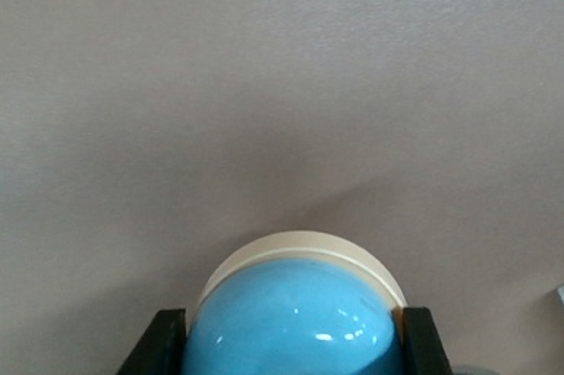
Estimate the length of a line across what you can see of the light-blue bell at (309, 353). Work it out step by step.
Physical span ≈ 5.2 cm
Opposite edges: (185, 353), (402, 353)
Apparent span = 402 - 185 = 217 px
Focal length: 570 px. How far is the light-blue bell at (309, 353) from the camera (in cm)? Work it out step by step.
Distance = focal length × physical span / apparent span = 570 × 5.2 / 217 = 13.7 cm
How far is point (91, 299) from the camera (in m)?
0.20
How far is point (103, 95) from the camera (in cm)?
19.0
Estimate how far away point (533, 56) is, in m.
0.19
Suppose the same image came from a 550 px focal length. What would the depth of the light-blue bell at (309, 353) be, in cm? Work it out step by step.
Distance = focal length × physical span / apparent span = 550 × 5.2 / 217 = 13.2 cm
